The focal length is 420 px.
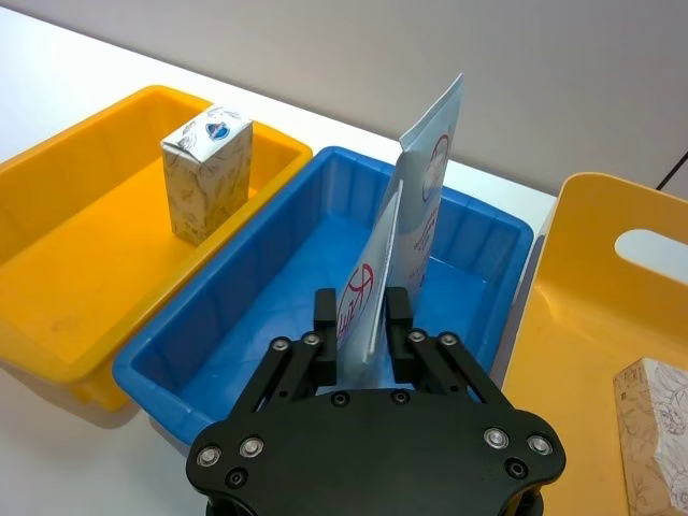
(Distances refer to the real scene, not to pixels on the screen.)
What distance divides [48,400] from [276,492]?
0.25 m

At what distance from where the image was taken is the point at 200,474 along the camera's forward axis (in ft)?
0.33

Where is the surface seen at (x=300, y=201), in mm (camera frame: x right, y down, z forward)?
(-36, -44, 338)

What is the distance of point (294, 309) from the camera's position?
0.33m

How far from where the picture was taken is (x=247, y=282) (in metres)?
0.30

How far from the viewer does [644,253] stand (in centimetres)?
41.3

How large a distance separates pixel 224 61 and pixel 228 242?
36.7cm

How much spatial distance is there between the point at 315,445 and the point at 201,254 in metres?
0.18

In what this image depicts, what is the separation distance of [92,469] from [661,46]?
52.3 cm

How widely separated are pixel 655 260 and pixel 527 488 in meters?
0.41

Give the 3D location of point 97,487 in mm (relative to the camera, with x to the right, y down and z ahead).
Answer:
(-145, 135, 243)

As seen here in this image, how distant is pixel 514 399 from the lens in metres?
0.30

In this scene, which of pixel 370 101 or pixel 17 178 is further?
pixel 370 101

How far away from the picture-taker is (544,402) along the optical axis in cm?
30.2

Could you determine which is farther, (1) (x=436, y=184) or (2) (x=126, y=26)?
(2) (x=126, y=26)

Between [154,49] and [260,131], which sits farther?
[154,49]

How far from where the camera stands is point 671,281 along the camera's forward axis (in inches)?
12.31

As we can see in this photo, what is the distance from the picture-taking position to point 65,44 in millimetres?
564

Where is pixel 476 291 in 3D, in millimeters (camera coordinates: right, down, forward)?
(112, 30, 362)

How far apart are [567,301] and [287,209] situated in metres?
0.25

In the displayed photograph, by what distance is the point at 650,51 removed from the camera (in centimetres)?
35.4

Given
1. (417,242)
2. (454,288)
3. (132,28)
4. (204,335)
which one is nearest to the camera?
(417,242)

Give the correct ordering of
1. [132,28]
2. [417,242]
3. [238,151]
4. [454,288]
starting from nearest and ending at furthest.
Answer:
[417,242], [238,151], [454,288], [132,28]
